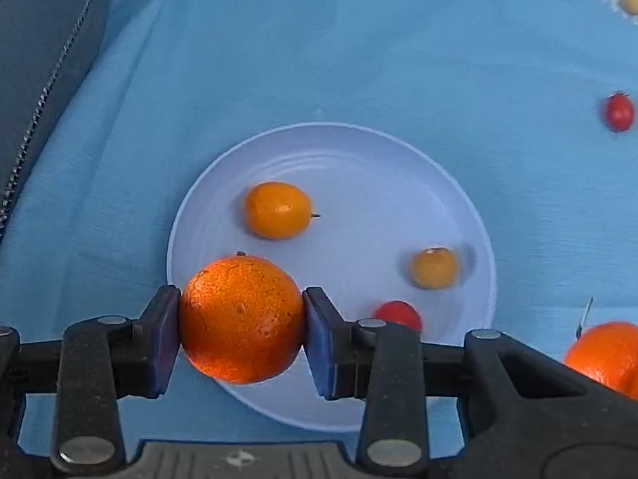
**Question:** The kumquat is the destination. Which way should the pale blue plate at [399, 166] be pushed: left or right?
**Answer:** Left.

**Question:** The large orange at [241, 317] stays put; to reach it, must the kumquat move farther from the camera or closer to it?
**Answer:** Closer.

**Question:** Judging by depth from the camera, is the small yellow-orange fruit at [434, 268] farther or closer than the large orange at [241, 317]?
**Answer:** Farther.

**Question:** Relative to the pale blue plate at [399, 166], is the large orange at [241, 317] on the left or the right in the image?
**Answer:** Left.

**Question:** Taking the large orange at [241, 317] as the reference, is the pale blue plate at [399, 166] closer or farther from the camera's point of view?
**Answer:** Farther.

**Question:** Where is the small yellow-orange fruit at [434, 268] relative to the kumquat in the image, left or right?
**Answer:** Right.

